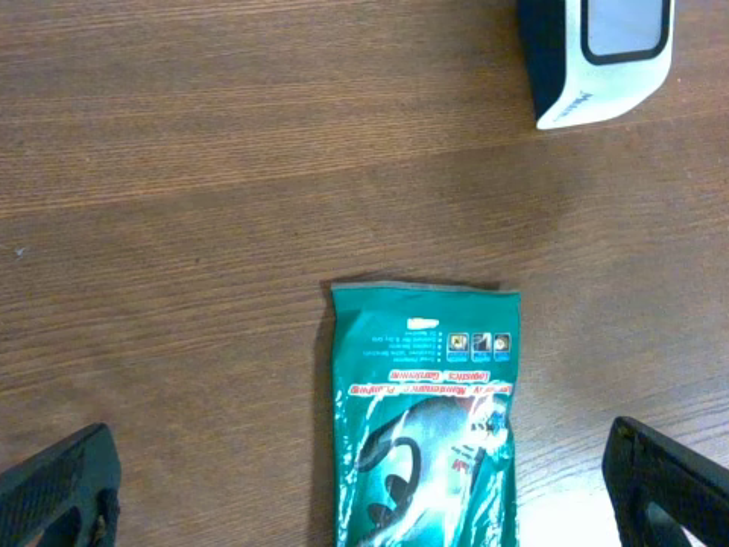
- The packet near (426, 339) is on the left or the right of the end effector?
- right
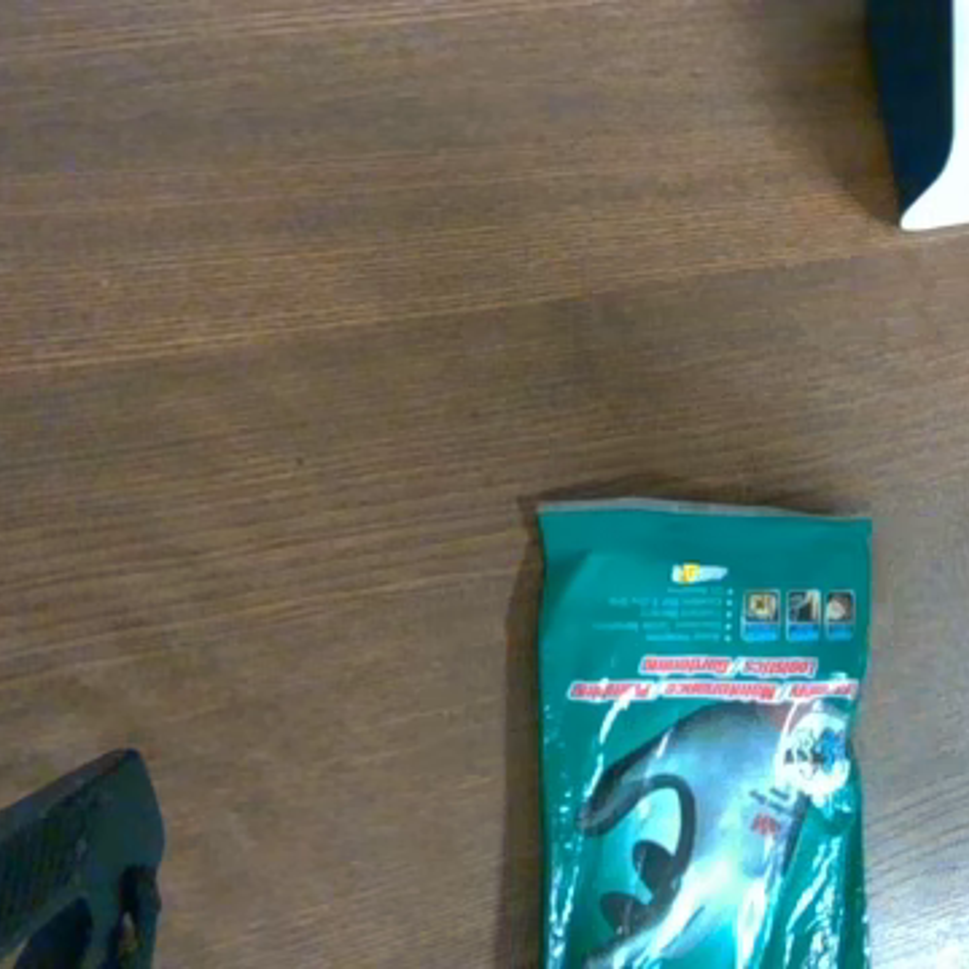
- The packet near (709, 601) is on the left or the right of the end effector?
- right
